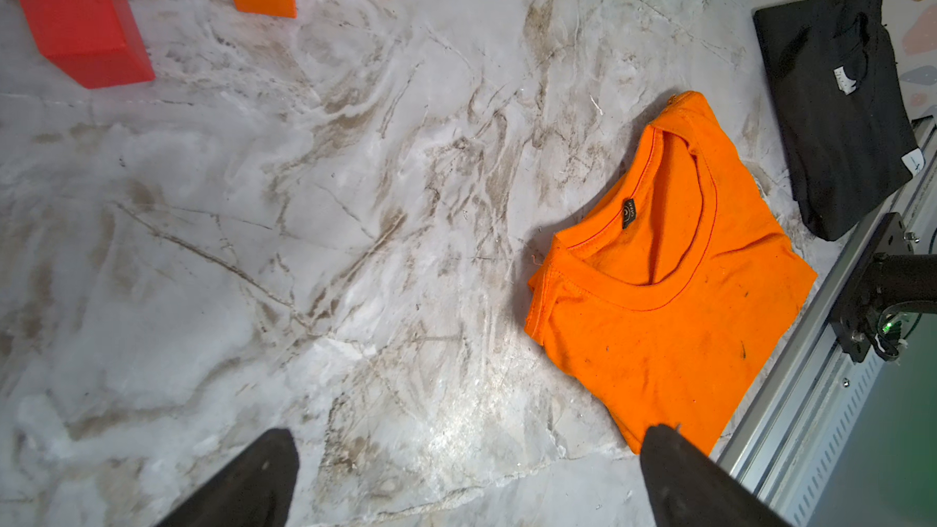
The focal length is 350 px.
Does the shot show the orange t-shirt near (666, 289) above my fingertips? yes
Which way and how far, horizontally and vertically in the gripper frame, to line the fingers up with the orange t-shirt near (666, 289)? 15.8 centimetres to the right, 7.3 centimetres down
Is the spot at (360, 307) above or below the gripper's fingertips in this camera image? above
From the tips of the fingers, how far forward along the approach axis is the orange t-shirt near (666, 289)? 17.7 centimetres
